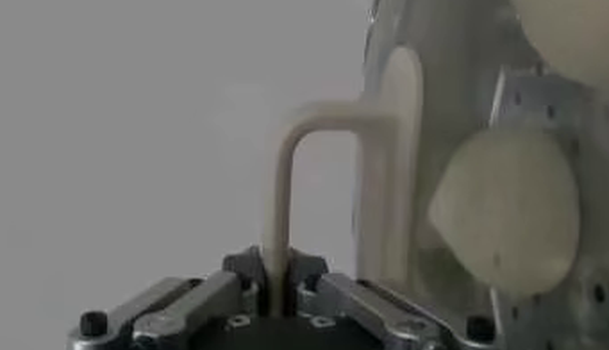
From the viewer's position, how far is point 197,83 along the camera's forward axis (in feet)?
1.510

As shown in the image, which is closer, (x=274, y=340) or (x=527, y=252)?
(x=274, y=340)

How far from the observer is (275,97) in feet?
1.595

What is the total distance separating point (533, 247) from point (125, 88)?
30.8cm

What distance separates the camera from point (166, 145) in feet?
1.535

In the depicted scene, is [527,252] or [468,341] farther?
[527,252]

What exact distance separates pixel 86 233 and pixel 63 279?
4.4 cm

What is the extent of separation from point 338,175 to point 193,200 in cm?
12.6

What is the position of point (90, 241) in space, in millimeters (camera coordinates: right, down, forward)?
(-175, 55, 469)

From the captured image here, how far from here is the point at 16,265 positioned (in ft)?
1.512

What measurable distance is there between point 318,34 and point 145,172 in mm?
181

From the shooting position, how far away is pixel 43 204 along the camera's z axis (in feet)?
1.484

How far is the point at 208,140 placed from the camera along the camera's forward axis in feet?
1.570

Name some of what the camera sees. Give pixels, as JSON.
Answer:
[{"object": "glass lid", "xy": [593, 59]}]

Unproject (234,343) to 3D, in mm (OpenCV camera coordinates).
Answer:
(-19, 44, 158)

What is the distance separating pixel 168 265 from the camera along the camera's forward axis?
496mm

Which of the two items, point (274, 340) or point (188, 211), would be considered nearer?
point (274, 340)

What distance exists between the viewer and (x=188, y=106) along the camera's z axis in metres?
0.464
